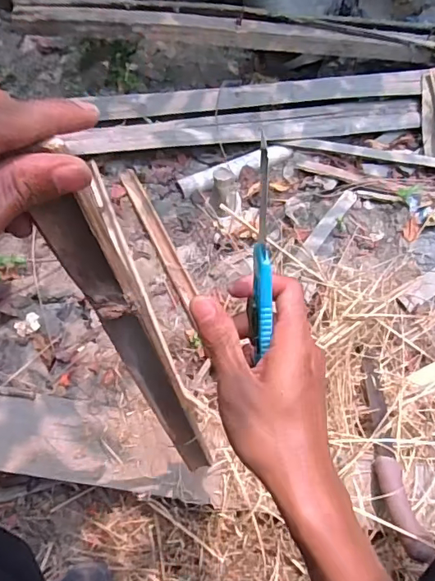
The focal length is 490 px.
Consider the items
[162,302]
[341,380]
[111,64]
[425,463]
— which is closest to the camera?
[425,463]

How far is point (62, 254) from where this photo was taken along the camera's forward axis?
249 mm

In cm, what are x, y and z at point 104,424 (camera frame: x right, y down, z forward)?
(-15.5, 18.6, 68.1)

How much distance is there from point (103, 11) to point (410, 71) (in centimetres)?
73.0

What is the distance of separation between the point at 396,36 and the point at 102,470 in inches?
45.30

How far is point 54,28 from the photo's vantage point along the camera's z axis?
108.8cm

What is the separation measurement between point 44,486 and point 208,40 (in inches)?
38.49

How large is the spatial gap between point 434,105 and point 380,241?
385 mm

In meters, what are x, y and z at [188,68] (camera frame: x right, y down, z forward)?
(-0.071, -0.562, 1.280)

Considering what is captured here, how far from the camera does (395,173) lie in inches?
41.83

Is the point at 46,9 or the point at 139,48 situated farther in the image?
the point at 139,48

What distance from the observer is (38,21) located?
3.519 ft

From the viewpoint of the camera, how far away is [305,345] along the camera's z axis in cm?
27.9

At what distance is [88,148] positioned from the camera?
42.30 inches

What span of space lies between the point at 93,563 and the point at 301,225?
2.347 ft

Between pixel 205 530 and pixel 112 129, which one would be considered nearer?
pixel 205 530

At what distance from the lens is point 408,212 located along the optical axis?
3.284 feet

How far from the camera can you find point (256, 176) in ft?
3.622

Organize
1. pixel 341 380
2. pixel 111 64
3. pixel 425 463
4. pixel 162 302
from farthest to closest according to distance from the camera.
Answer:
pixel 111 64 > pixel 162 302 > pixel 341 380 > pixel 425 463

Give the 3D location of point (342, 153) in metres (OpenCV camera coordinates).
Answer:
(0.286, -0.311, 1.106)

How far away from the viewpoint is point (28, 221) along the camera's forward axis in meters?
0.227

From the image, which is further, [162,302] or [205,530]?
[162,302]

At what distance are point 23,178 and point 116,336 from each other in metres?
0.150
